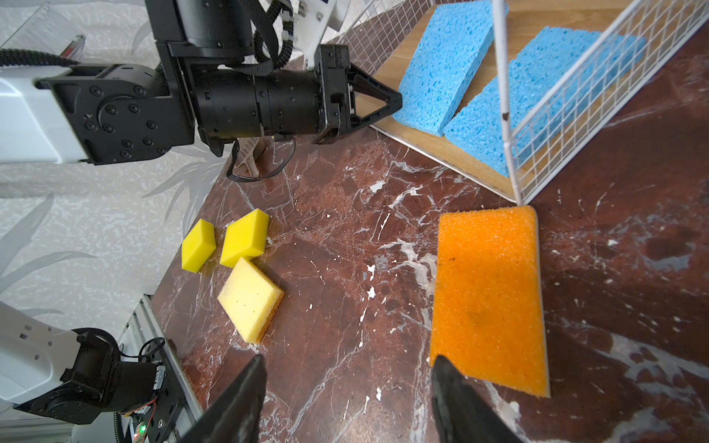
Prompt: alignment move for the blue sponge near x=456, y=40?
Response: Right: 118 millimetres and up: 129 millimetres

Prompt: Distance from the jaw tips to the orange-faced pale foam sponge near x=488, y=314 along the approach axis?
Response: ~68 millimetres

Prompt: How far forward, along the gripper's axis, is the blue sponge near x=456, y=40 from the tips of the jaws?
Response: ~243 millimetres

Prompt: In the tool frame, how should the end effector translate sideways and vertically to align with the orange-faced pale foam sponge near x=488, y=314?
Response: Right: 104 millimetres and down: 46 millimetres

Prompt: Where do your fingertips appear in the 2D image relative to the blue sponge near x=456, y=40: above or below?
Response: Below

